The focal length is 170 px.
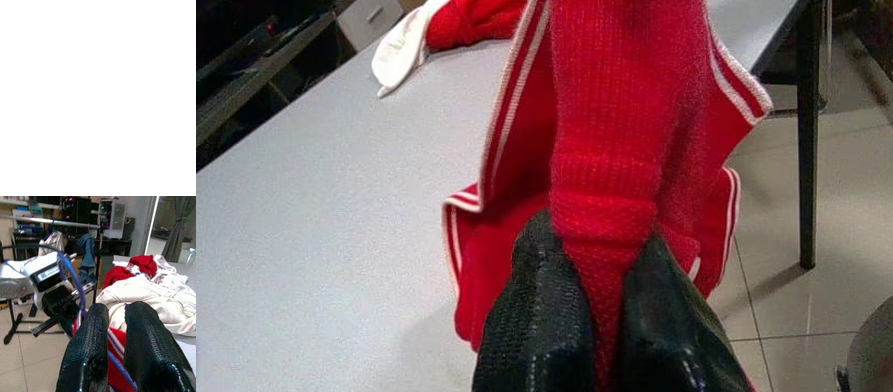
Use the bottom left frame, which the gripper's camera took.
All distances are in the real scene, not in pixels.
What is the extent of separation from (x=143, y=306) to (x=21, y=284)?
26.2 cm

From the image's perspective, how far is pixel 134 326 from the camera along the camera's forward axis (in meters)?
0.077

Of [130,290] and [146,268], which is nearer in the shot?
[130,290]

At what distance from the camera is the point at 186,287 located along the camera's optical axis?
595 millimetres

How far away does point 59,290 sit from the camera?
0.259 metres

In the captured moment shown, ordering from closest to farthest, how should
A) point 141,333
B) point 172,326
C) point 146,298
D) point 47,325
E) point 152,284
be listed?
point 141,333, point 47,325, point 172,326, point 146,298, point 152,284

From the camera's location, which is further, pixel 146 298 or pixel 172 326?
pixel 146 298

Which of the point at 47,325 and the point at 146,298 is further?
the point at 146,298

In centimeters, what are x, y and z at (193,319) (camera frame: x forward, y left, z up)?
(40.4, -23.8, -6.4)

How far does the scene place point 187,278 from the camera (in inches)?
34.57

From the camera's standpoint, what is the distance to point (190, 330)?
16.17 inches

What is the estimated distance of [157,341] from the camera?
0.061 meters

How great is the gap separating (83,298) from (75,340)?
0.352ft

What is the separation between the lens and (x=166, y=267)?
906 mm

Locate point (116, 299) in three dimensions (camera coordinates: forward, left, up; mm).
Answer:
(513, -56, -16)

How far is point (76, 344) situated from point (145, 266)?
76.1 cm

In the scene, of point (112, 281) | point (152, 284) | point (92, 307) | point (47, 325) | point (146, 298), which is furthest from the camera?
point (112, 281)

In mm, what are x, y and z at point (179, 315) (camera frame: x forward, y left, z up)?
(426, -213, -57)

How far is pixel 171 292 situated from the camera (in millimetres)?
574

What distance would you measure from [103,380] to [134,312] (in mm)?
35

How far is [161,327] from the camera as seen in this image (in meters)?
0.070

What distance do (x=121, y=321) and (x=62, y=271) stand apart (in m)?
0.248

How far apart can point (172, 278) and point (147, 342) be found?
0.699 meters
